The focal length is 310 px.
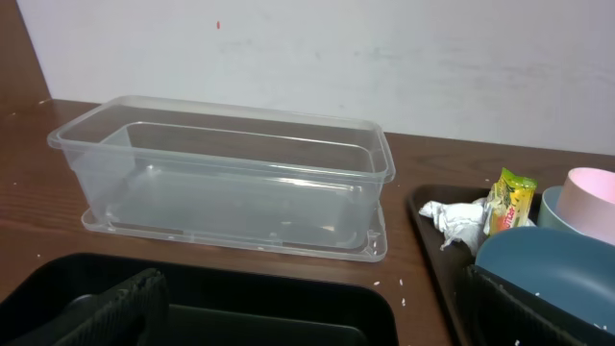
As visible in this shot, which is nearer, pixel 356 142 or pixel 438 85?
pixel 356 142

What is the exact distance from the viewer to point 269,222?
319 millimetres

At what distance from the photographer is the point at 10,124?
0.518 metres

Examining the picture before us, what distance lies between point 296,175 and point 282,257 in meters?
0.094

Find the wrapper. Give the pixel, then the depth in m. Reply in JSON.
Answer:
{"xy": [509, 201], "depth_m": 0.348}

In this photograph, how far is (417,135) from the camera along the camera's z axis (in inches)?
24.46

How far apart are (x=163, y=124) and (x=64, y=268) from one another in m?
0.208

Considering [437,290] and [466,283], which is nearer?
[466,283]

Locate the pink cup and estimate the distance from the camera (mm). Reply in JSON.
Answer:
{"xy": [591, 196], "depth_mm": 301}

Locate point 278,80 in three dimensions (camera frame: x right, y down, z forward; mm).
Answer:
(-58, -174, 579)

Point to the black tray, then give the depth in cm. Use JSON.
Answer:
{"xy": [241, 308], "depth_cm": 25.7}

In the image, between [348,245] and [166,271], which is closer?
[166,271]

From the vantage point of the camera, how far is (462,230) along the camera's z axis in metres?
0.337

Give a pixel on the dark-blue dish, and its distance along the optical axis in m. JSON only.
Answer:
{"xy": [538, 254], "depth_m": 0.311}

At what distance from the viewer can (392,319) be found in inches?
8.73

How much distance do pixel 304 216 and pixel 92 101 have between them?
1.845 ft

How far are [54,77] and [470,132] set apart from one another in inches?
32.31

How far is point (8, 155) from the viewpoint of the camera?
0.441 metres

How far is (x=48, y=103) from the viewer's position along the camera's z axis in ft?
1.994

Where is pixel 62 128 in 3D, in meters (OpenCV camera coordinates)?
(-0.237, -0.044, 0.296)

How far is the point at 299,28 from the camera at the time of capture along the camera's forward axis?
0.533m
